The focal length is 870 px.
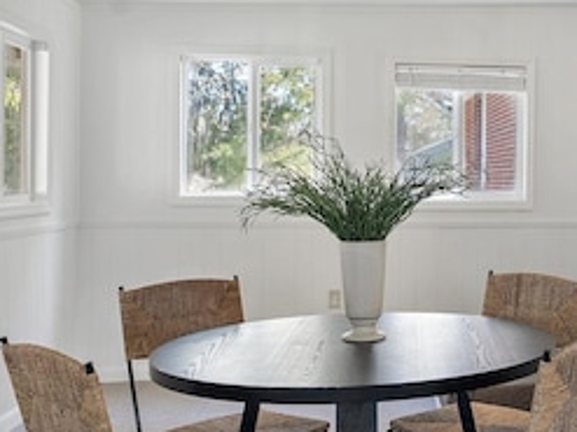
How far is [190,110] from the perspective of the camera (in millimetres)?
5628

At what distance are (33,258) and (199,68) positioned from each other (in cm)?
161

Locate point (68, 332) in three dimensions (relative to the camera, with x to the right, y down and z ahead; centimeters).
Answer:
(-134, 71, 553)

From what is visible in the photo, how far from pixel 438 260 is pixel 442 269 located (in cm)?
7

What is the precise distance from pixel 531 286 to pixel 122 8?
3.48 m

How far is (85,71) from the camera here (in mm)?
5590

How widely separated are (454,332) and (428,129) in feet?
10.3

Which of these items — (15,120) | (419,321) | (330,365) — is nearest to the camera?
(330,365)

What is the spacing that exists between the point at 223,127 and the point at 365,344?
3.38 metres

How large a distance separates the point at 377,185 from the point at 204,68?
11.1 feet

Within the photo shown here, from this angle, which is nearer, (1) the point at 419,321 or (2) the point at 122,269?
(1) the point at 419,321

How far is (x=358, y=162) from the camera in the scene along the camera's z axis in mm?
5531

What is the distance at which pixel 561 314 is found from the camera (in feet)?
9.87

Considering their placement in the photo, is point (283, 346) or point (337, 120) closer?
point (283, 346)

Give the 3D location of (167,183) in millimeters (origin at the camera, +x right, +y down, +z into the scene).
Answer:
(-758, -211, 5585)

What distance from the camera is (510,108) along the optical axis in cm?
552

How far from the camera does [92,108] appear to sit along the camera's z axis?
5.58 metres

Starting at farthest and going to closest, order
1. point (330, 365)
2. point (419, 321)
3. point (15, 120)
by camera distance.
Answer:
point (15, 120) > point (419, 321) > point (330, 365)

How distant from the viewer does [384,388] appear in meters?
1.93

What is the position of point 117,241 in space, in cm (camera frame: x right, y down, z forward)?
(-106, 16, 561)

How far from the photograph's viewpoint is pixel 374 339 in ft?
8.12

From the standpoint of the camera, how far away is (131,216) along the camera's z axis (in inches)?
220

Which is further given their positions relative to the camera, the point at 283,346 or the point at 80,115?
the point at 80,115
